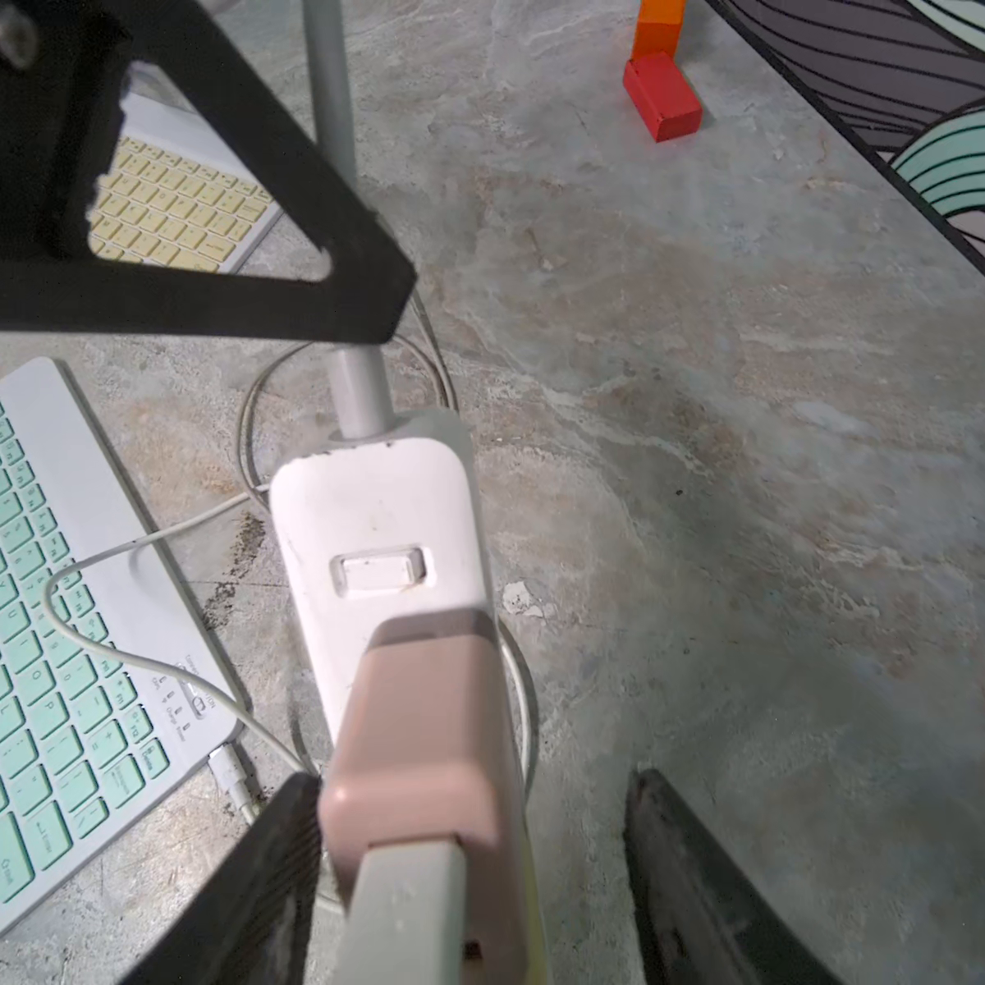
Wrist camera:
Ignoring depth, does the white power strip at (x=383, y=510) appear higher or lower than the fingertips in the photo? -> Higher.
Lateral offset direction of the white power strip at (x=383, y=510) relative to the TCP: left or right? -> Left.
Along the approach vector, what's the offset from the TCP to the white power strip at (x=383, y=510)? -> 1.0 inches.
